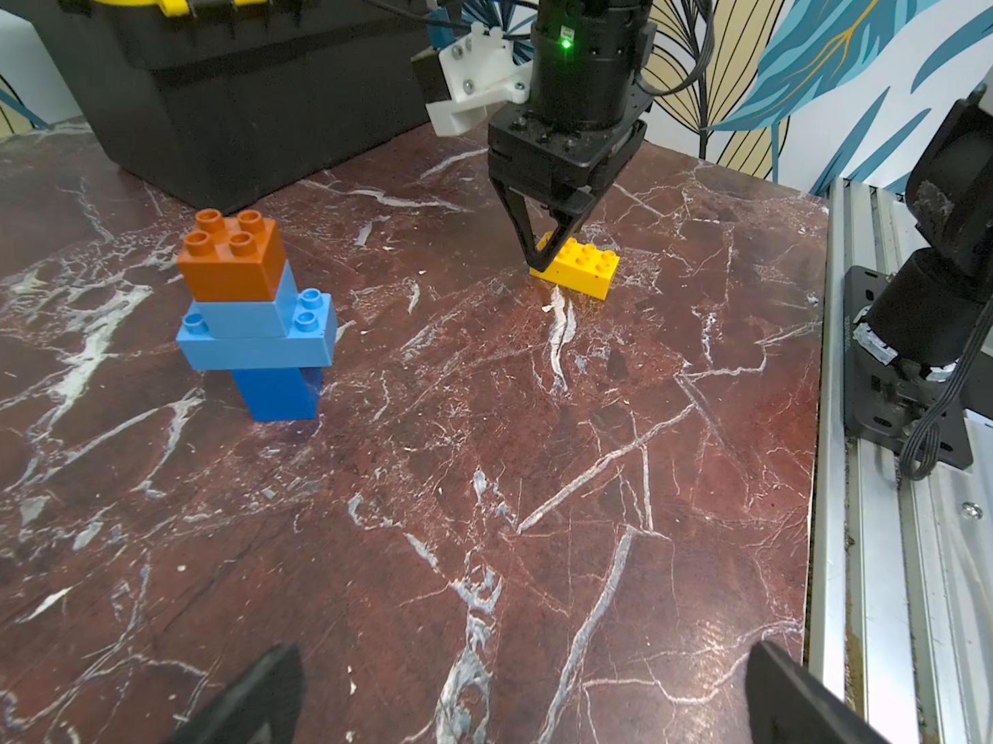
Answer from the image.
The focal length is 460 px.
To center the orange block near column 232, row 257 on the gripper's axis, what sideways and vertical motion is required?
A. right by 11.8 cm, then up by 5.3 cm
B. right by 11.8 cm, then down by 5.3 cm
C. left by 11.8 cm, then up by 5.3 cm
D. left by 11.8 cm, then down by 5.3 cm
C

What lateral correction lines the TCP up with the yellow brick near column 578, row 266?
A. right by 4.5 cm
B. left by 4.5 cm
A

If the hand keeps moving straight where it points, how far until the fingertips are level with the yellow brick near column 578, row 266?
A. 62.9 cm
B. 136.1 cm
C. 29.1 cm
C

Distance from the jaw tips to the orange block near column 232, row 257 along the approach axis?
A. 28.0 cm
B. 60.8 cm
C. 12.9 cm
C

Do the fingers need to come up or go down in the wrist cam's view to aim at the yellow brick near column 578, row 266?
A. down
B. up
B

